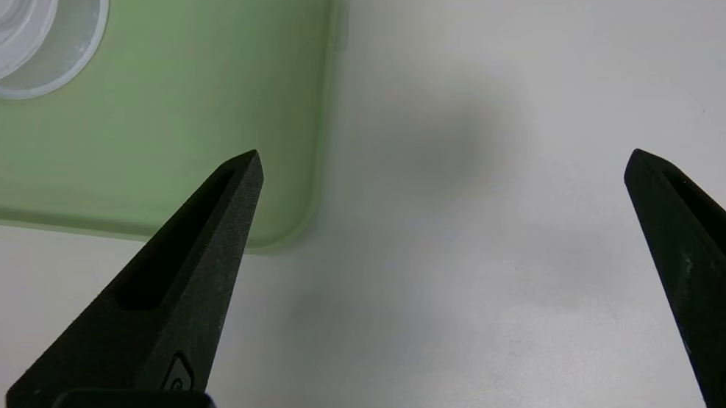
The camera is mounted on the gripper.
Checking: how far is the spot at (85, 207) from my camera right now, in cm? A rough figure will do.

27

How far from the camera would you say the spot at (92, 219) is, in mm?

272

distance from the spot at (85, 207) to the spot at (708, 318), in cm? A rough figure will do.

29

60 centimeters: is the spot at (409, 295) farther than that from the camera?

No.

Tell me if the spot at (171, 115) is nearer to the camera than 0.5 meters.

Yes.

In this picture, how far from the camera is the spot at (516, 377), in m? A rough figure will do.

0.24

